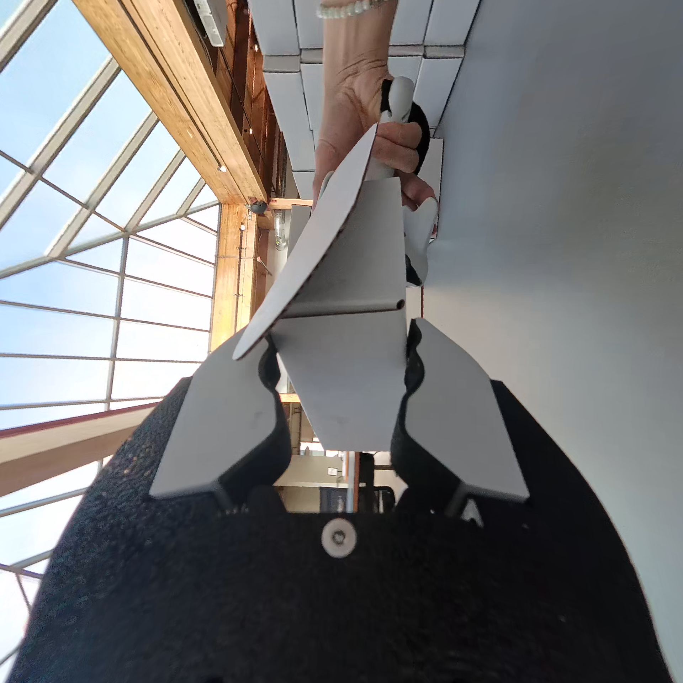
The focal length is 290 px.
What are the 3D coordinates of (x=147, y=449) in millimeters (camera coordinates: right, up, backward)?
(-46, -26, -68)

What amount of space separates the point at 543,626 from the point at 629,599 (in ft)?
0.06

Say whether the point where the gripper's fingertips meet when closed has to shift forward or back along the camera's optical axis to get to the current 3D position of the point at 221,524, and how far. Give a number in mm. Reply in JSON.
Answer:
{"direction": "back", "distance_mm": 91}

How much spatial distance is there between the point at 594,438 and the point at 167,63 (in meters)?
5.66

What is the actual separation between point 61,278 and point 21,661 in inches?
256.08

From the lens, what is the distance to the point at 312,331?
0.11 metres

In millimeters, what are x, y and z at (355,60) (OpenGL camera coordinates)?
(12, 231, -236)

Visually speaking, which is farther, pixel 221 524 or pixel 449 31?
pixel 449 31

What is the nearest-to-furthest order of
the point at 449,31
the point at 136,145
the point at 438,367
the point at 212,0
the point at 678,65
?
1. the point at 438,367
2. the point at 678,65
3. the point at 449,31
4. the point at 212,0
5. the point at 136,145

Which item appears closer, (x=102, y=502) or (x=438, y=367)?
(x=102, y=502)

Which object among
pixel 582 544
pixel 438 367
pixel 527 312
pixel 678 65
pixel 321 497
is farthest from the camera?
pixel 321 497

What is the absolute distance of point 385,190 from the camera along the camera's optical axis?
136 millimetres

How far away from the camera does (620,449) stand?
0.15 meters

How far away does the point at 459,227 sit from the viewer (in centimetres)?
38.4

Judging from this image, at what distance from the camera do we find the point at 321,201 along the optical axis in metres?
0.13

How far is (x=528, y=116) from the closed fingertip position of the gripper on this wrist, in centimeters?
25.5

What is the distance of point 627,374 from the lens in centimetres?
14.9

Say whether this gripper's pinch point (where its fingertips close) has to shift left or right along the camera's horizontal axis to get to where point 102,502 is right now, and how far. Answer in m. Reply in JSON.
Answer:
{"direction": "left", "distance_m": 0.048}

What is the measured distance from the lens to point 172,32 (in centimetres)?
337.6

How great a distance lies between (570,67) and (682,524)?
0.899ft

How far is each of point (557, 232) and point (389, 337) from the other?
0.584ft

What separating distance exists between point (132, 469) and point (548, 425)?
24.2cm

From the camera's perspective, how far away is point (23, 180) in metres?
3.79

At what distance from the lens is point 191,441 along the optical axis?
0.228 feet

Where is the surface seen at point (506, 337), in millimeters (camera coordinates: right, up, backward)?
(150, 4, -261)

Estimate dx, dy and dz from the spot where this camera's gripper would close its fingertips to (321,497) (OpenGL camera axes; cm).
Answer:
(-18.5, -142.3, -245.2)
